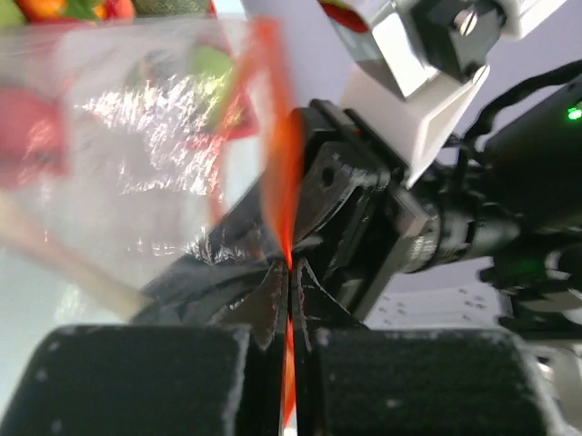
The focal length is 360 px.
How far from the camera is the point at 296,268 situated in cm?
12.8

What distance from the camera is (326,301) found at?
0.314 feet

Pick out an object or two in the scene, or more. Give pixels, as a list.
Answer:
- orange-red zipper [277, 154]

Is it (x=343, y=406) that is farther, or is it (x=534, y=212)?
(x=534, y=212)

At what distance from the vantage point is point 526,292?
21.1 centimetres

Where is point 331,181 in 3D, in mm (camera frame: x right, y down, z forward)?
(14, -15, 135)

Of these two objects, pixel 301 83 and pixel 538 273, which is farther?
pixel 301 83

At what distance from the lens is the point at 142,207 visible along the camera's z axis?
341 mm

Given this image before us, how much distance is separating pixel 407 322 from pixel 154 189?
38.5 cm

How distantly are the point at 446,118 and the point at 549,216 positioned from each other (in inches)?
2.68

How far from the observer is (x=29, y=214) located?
0.296 m

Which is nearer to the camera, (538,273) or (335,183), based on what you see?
(335,183)

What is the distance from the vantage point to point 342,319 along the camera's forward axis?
84 mm

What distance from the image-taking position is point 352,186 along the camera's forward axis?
4.99 inches

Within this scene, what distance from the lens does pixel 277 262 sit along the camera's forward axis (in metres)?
0.133

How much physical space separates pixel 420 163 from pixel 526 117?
5.8 cm

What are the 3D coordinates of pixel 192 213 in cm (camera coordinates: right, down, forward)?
(-10.7, -0.7, 37.2)

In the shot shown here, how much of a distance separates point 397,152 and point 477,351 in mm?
125
